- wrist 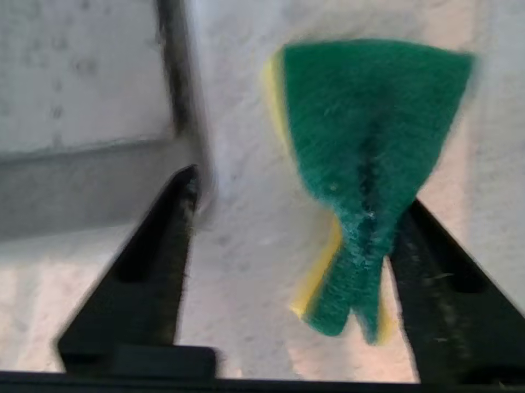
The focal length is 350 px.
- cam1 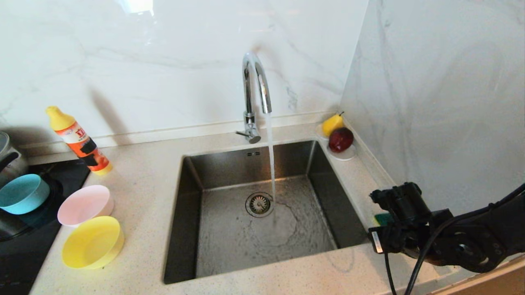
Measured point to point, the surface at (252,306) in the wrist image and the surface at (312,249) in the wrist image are 3 cm apart.
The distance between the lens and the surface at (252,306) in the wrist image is 14 cm.
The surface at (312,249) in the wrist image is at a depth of 14 cm.
